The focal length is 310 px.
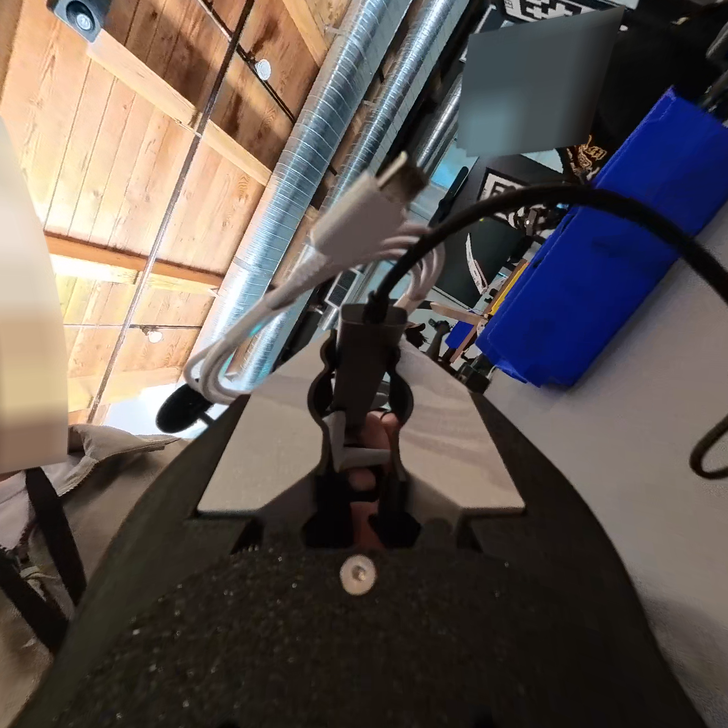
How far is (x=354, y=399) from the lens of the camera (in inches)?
5.69

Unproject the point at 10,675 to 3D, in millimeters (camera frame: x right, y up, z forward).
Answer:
(-210, -185, 182)

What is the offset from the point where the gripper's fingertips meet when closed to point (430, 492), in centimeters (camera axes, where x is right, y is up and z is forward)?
(1.5, -4.3, -8.6)

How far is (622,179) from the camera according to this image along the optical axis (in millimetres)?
295

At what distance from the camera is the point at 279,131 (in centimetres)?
307.6

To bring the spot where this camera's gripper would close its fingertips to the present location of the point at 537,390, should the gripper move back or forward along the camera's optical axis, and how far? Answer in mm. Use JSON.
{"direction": "forward", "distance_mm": 271}

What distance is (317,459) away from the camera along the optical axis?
7.3 centimetres

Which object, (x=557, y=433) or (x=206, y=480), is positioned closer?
(x=206, y=480)

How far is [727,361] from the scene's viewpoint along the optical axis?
168mm

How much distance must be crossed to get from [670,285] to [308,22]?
358.6 centimetres

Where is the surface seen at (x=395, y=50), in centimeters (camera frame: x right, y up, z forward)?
(36.2, 362.6, 353.9)

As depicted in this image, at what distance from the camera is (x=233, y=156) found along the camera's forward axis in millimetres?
2570

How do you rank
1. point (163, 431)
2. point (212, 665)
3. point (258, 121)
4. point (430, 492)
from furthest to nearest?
1. point (258, 121)
2. point (163, 431)
3. point (430, 492)
4. point (212, 665)

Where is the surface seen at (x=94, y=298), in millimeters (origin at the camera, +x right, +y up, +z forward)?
(-2304, 559, 2613)

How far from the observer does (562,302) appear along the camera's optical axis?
0.317 metres

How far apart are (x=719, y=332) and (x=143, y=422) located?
4.229 meters

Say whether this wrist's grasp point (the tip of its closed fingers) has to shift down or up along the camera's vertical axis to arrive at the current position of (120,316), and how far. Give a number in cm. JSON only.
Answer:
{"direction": "up", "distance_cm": 44.1}

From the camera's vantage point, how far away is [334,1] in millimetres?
2775

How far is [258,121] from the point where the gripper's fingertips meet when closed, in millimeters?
3640

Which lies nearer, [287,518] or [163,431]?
[287,518]

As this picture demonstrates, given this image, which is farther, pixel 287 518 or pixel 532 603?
pixel 287 518

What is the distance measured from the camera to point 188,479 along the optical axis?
0.069 meters

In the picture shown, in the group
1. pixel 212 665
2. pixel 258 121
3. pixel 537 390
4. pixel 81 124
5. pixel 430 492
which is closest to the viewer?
pixel 212 665

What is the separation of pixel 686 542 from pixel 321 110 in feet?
11.184

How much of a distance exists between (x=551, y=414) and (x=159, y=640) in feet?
1.206

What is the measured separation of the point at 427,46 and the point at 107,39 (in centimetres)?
289.5

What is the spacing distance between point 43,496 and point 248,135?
11.534 feet
